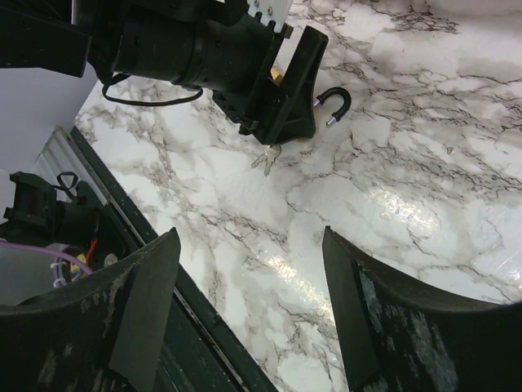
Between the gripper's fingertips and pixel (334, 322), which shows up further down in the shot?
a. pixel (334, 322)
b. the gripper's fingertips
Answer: a
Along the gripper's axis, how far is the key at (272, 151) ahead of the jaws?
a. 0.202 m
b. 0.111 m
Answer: a
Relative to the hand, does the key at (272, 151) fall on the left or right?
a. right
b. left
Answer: a
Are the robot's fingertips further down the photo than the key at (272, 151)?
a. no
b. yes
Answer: b
